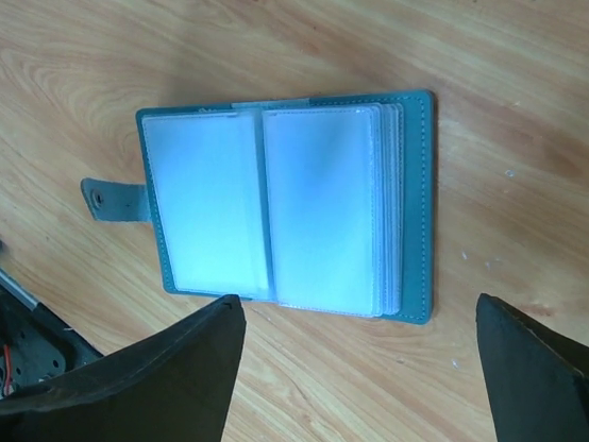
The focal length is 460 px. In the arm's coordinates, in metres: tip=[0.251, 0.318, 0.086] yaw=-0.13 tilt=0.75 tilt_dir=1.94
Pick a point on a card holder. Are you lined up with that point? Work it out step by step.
Card holder: pixel (286, 209)
Spot straight below the gripper: (409, 259)
Error right in the picture ≈ -0.058 m
Error up in the picture ≈ 0.022 m
Picture right, in the arm's axes = (cos(yaw), sin(yaw)) = (cos(-0.13), sin(-0.13)) = (0.992, -0.130)
Picture up, in the arm's axes = (-sin(yaw), cos(yaw)) = (0.130, 0.992)
Move = error right × picture right + error up × picture up = -0.058 × (0.992, -0.130) + 0.022 × (0.130, 0.992) = (-0.055, 0.029) m
New position = tip + move = (0.251, 0.318) + (-0.055, 0.029) = (0.196, 0.347) m
Length of the move = √((-0.055)² + 0.029²) = 0.062 m
Lined up (within 0.02 m)? 0.062 ≥ 0.02, so no
